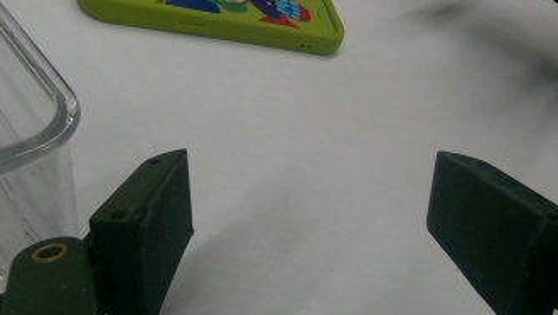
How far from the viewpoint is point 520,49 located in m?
0.349

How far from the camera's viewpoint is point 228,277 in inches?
5.15

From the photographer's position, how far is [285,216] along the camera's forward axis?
6.09 inches

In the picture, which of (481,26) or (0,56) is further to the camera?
(481,26)

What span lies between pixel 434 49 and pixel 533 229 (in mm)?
252

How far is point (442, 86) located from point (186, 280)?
0.730 feet

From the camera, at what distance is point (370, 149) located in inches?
7.79

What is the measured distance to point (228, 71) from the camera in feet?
0.642

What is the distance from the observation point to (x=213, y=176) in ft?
0.505

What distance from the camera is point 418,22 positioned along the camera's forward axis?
1.019 feet

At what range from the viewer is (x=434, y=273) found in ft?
0.538

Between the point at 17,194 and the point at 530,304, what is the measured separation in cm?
14.8

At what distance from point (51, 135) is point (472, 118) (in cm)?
24.7

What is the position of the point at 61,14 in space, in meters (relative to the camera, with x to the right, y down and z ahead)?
(-0.107, -0.070, 0.180)

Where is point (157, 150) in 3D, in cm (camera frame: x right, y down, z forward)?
(-5.1, -0.3, 15.2)

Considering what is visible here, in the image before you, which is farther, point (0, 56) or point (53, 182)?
point (0, 56)

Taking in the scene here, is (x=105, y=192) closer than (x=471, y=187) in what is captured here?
No
